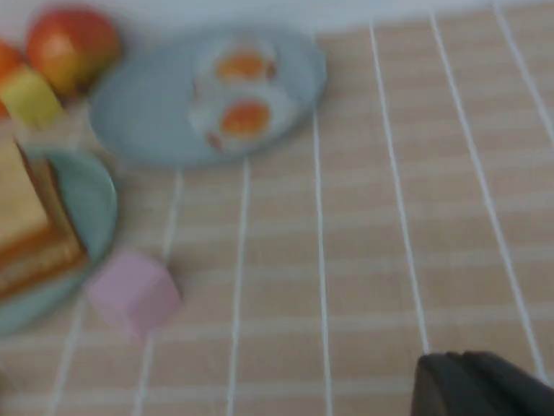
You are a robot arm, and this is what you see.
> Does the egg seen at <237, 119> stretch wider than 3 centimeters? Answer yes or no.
Yes.
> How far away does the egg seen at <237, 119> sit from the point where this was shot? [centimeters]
47.5 centimeters.
